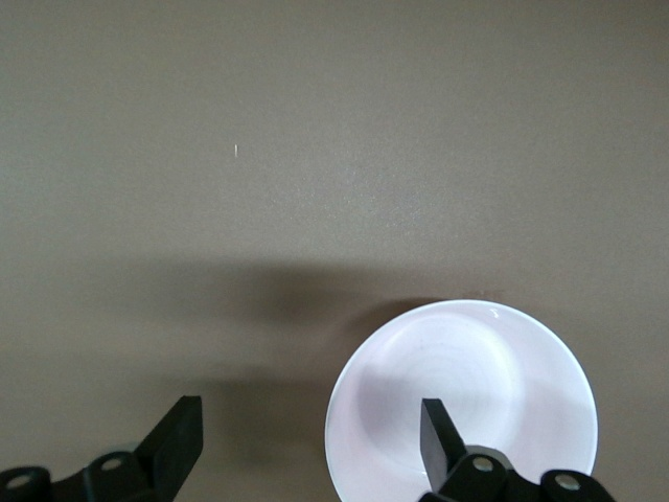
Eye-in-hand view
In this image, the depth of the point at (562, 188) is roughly 8.5 inches.
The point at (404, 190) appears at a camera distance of 8.4 inches.
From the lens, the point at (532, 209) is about 8.5 inches away.
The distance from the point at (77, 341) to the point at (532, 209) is 9.9 inches.
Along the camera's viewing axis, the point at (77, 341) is 8.4 inches out.
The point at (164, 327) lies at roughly 8.4 inches from the camera.
